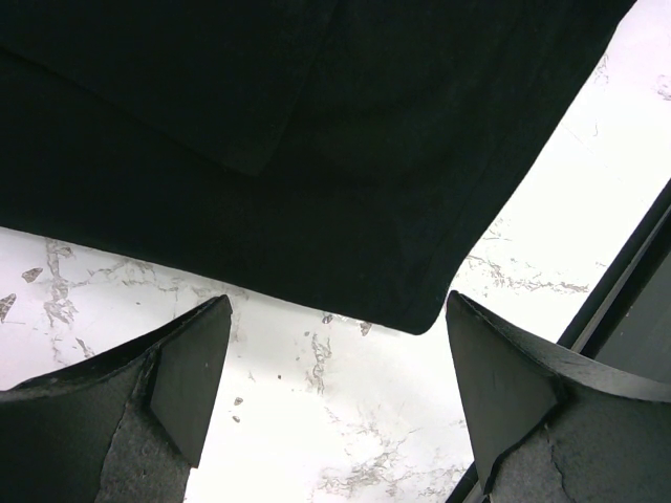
Measured against the claw, the black cloth at (316, 154) lies left.
The gripper's remaining advance to be level with the black cloth at (316, 154) is 3.6 in.
